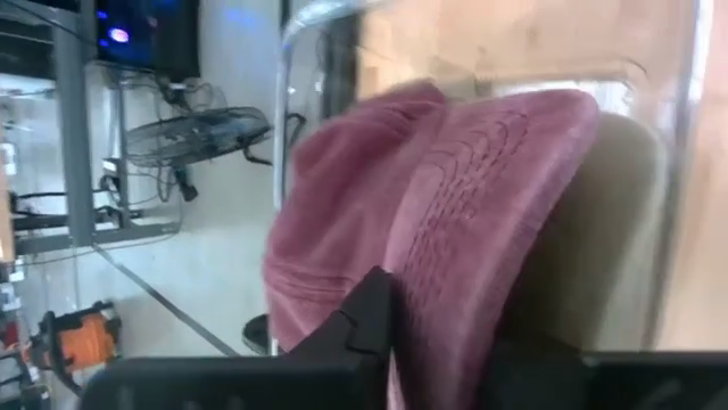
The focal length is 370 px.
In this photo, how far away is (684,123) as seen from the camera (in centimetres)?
16.6

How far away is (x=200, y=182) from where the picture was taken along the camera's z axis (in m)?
2.177

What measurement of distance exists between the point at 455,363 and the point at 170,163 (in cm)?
184.8

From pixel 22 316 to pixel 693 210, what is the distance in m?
5.193

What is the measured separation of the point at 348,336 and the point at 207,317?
2.550 m

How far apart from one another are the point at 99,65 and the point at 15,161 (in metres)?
1.157

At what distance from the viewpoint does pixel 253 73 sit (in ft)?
5.740

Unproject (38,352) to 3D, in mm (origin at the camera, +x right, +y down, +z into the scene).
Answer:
(-2866, 1253, 3174)

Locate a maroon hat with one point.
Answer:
(354,216)

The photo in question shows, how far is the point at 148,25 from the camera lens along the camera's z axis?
194.6 centimetres

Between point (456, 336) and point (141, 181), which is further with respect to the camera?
point (141, 181)

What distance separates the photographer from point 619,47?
6.99 inches

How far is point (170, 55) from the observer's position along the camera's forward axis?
201.4cm

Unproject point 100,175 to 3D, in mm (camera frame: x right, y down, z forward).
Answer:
(-1773, -216, 2424)

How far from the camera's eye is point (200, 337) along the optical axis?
239.9 cm

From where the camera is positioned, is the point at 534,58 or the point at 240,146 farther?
the point at 240,146

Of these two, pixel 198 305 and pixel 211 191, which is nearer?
pixel 211 191

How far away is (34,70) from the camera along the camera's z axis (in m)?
2.026
